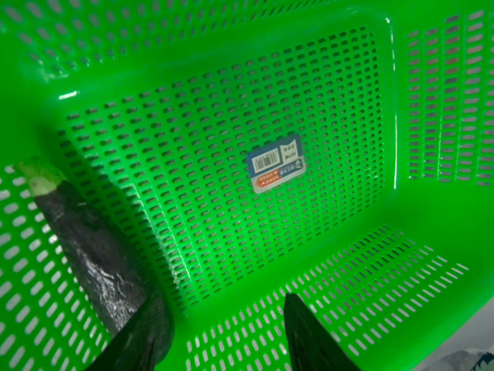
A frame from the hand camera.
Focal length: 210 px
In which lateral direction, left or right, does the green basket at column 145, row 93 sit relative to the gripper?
Left.
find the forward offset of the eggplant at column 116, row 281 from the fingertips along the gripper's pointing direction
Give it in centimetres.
3.6 cm.
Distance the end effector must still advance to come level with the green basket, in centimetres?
9.6 cm.
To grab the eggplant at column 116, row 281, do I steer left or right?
Left.
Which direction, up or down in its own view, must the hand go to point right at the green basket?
Up.
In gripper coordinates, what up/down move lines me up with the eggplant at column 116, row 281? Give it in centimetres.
2.9 cm down.
